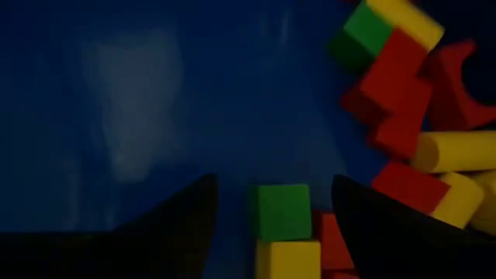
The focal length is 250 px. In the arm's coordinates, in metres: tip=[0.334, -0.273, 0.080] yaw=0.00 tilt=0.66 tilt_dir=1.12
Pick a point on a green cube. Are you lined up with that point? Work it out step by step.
Green cube: pixel (284, 211)
Where the gripper would land, going straight down: (257, 185)
Gap right in the picture ~ 0.012 m
Gap up in the picture ~ -0.013 m
Picture right, in the arm's axes = (cos(yaw), sin(yaw)) = (cos(0.00), sin(0.00)) = (1.000, 0.000)
Picture up, in the arm's axes = (-sin(yaw), cos(yaw)) = (0.000, 1.000)
Move = gap right * picture right + gap up * picture up = 0.012 * (1.000, 0.000) + (-0.013) * (0.000, 1.000) = (0.012, -0.013) m
New position = tip + move = (0.334, -0.273) + (0.012, -0.013) = (0.346, -0.286) m
Distance to move = sqrt(0.012**2 + (-0.013)**2) = 0.018 m
Lined up (within 0.02 m)? 0.018 < 0.02, so yes
